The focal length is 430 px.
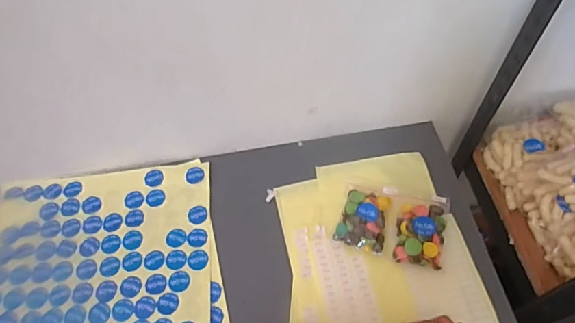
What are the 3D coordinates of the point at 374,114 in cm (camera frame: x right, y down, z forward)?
(13.0, -7.0, 63.9)

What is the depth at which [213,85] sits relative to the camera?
0.545 meters

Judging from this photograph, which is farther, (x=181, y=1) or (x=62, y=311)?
(x=62, y=311)

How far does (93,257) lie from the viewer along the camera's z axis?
1.914 ft

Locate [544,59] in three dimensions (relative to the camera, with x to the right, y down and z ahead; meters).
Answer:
(0.351, -0.140, 0.584)

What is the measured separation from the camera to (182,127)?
60.4 centimetres

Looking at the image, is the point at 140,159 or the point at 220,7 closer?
the point at 220,7

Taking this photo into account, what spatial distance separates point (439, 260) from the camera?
54.2 cm

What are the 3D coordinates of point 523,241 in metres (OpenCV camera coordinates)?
(0.328, 0.112, 0.595)

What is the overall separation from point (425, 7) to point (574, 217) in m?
0.331

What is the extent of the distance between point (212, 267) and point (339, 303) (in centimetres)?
17.4

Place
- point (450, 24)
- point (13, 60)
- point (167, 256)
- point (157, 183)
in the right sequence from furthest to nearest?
1. point (157, 183)
2. point (167, 256)
3. point (450, 24)
4. point (13, 60)

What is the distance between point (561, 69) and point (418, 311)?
1.308ft

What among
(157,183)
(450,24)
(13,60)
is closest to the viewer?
(13,60)

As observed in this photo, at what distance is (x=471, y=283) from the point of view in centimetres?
53.6

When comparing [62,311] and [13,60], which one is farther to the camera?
[62,311]

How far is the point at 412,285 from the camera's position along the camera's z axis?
1.752 ft

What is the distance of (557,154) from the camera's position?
601mm

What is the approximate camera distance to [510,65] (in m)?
0.538

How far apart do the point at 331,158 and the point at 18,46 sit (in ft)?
1.444

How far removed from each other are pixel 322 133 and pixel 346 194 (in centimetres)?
10.6

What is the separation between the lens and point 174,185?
0.636 metres

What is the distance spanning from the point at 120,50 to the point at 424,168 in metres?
0.430
